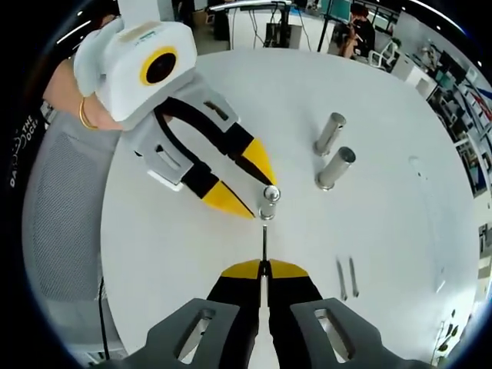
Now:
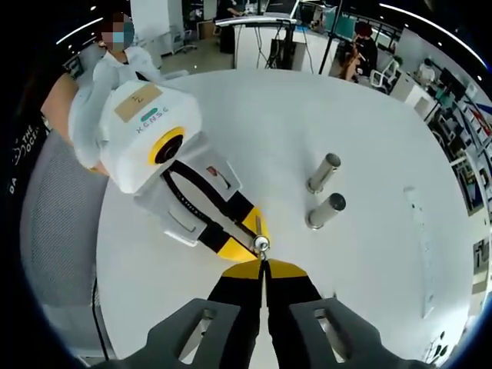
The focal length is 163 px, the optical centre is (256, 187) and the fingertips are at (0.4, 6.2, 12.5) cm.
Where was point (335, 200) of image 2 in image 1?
[345, 153]
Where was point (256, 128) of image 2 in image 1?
[258, 99]
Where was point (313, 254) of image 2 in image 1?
[324, 216]
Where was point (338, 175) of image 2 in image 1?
[344, 140]
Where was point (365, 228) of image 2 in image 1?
[375, 191]
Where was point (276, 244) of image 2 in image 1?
[286, 205]
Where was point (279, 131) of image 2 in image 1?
[282, 100]
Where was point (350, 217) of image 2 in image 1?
[359, 179]
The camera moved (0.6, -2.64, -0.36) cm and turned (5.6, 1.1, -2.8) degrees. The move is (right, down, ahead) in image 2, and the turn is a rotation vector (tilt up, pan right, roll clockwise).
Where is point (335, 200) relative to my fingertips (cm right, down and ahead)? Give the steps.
In image 1: (345, 153)
Lens distortion: too large to triangulate
Depth ≈ 14.2 cm
Right of the camera ≈ 7.5 cm
Down from the camera ≈ 1.3 cm
From the fingertips = (right, down, depth) - fingertips = (7.5, 1.3, 14.2) - (0.4, 6.2, 12.5) = (7.1, -4.9, 1.7) cm
Between the fingers? no
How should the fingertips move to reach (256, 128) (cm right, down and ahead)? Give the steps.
In image 1: (258, 99)
Lens distortion: too large to triangulate
Depth ≈ 26.8 cm
Right of the camera ≈ -0.1 cm
Down from the camera ≈ -10.1 cm
From the fingertips = (right, down, depth) - fingertips = (-0.1, -10.1, 26.8) - (0.4, 6.2, 12.5) = (-0.5, -16.3, 14.3) cm
Between the fingers? no
